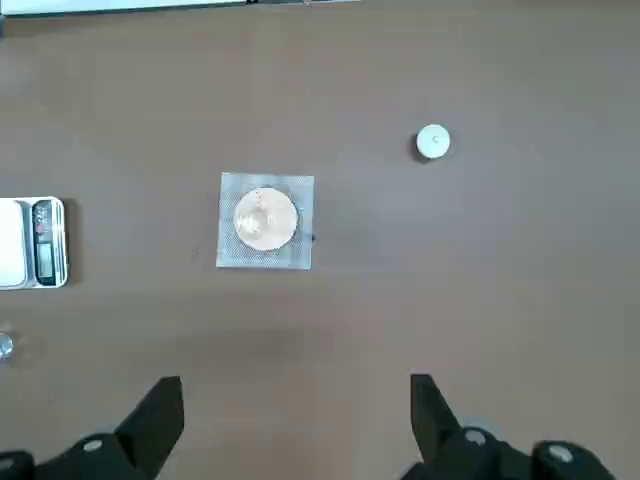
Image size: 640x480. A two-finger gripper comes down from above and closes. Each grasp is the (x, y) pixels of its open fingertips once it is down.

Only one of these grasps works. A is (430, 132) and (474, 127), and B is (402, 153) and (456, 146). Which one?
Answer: B

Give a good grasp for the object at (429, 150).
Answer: [[414, 128], [443, 162]]

